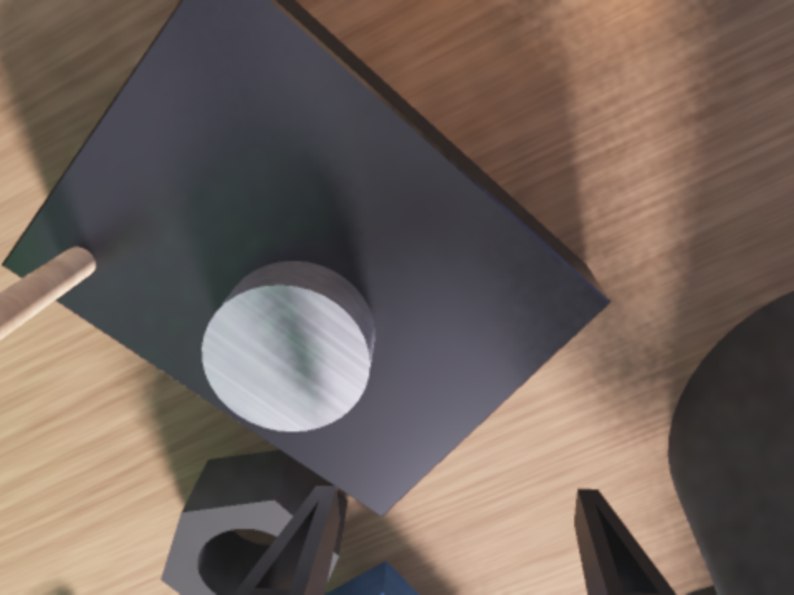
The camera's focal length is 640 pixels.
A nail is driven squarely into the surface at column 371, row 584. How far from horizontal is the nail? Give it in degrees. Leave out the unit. 0
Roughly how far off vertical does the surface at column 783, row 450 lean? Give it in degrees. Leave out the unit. 4
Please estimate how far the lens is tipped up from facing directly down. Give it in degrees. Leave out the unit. 23
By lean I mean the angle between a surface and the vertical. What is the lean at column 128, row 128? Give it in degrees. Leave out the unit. 90
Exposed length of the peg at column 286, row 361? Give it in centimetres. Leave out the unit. 1.0
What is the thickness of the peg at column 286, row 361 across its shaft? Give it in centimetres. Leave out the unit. 2.5
